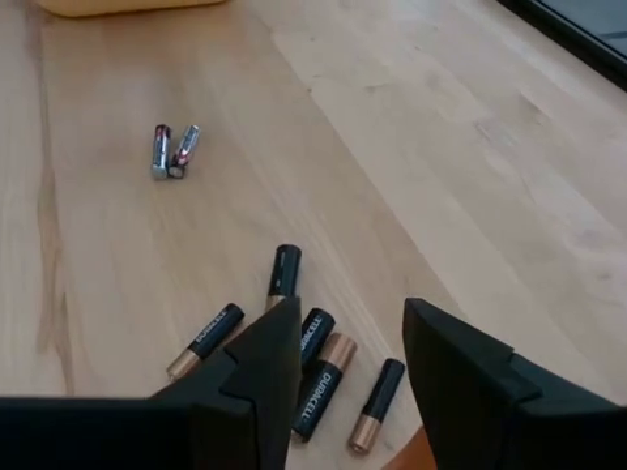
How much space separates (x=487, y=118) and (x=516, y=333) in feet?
0.635

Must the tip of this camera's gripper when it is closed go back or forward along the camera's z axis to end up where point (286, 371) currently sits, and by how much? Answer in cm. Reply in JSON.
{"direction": "back", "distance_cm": 3.0}

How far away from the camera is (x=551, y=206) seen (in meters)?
0.282

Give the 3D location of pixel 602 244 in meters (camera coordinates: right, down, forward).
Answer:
(0.182, 0.006, 0.265)

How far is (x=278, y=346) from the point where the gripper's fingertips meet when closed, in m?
0.037

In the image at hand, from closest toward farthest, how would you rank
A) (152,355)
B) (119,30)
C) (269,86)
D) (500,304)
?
(152,355) → (500,304) → (269,86) → (119,30)

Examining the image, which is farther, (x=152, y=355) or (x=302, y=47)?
(x=302, y=47)

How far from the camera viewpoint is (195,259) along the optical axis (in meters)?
0.225

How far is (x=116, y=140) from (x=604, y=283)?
0.313 meters

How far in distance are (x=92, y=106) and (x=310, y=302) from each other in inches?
8.39

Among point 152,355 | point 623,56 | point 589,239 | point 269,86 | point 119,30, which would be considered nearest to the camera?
point 152,355

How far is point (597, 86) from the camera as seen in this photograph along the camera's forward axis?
1.296 ft

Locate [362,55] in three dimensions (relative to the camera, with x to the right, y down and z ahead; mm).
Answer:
(44, -161, 383)

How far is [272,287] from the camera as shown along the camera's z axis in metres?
0.212

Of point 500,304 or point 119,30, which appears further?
point 119,30

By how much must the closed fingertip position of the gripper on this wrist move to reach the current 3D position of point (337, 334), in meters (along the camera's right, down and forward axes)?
(0.000, 0.027, 0.091)

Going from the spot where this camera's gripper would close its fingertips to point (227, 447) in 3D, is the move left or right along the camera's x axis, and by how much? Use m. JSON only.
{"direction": "left", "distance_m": 0.020}

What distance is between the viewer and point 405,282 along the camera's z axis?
231 millimetres

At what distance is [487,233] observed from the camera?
10.28 inches

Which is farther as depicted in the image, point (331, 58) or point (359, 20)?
point (359, 20)

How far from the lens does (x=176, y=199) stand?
25.1 cm

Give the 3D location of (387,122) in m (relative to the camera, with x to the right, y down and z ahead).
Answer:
(0.056, -0.085, 0.323)

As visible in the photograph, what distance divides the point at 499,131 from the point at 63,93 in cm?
32.6

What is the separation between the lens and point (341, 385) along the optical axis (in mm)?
191

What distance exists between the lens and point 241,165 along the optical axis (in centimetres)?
27.6

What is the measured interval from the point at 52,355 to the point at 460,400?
0.181 meters

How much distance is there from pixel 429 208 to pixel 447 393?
0.660ft
